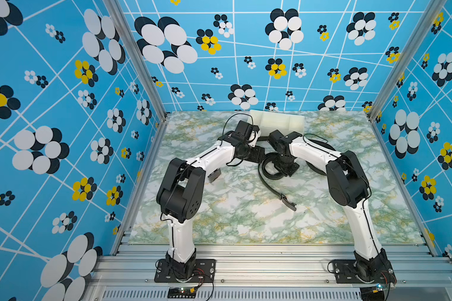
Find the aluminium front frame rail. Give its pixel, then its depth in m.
(243, 274), 0.756 m
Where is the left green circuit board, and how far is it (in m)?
(173, 292), 0.732 m
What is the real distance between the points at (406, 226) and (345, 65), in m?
0.723
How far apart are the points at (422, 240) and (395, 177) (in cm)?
28.9
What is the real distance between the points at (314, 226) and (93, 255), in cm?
79.5
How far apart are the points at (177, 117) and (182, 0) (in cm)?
59.6
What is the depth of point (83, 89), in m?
0.702
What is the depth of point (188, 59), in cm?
100.2
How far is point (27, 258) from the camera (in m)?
0.537
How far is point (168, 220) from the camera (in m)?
0.556
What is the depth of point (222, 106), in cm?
123.9
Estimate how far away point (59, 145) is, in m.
0.618
